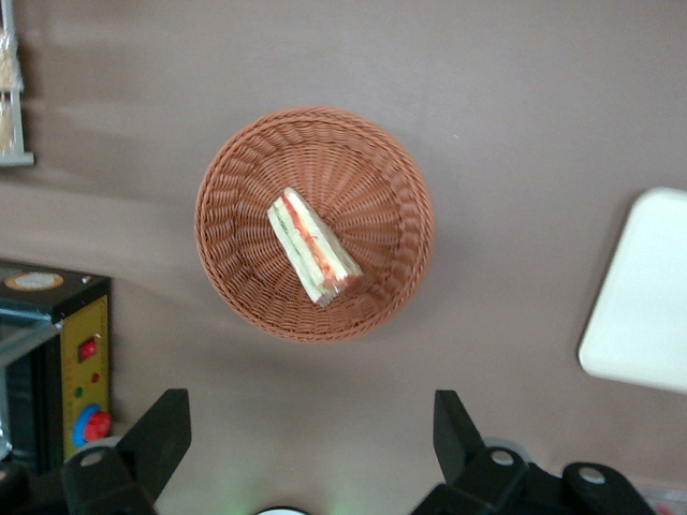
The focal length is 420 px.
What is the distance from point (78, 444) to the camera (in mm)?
575

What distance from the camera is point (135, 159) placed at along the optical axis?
1.799ft

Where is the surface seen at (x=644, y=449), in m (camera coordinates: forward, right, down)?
(0.633, 0.456, 0.284)

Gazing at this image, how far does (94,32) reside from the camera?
509mm

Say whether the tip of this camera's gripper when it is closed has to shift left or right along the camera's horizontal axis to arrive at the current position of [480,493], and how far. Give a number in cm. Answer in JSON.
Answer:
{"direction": "right", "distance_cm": 4.1}

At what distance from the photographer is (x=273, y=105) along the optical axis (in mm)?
523

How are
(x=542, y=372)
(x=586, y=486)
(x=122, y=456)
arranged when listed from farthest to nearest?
(x=542, y=372) > (x=122, y=456) > (x=586, y=486)

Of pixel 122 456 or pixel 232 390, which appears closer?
pixel 122 456

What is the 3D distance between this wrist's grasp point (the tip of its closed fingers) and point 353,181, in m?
0.401

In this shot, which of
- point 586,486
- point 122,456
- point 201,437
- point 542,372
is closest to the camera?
point 586,486

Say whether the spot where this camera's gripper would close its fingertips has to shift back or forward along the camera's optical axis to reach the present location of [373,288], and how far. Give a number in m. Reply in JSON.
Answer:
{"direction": "forward", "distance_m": 0.399}

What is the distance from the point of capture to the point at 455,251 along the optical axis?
564mm

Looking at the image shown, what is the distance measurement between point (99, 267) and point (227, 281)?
20.4cm

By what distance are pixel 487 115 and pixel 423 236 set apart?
6.77 inches

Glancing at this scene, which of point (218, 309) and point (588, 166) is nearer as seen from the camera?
point (588, 166)

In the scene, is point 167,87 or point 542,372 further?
point 542,372

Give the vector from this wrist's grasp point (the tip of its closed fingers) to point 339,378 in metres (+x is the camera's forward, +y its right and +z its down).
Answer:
(0.459, 0.002, 0.120)

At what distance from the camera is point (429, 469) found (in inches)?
25.95

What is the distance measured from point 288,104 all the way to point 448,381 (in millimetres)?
447

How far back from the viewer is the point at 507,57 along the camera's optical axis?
1.632 ft

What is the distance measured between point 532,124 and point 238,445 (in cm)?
63.3

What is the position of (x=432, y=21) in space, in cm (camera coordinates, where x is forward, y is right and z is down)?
(49.0, 10.1, -28.6)

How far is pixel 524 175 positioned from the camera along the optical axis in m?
0.534

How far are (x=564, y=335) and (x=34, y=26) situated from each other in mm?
800

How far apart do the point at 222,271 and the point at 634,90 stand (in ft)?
1.829

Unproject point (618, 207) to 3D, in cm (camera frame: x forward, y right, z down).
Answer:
(53.9, 35.5, -7.2)

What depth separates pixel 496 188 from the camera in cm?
53.9
